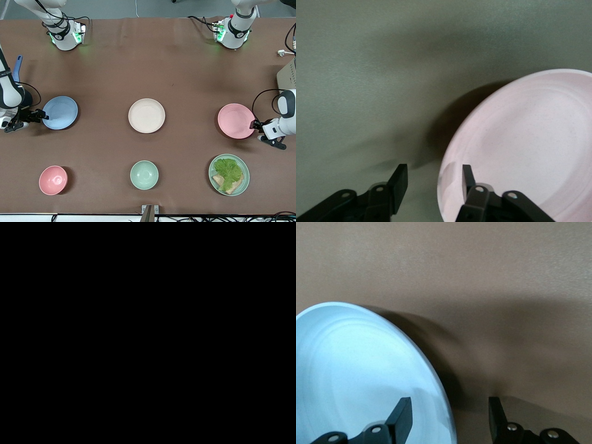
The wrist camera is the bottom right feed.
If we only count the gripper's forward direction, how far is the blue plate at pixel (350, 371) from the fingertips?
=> About 4.6 centimetres.
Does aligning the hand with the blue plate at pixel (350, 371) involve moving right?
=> No.
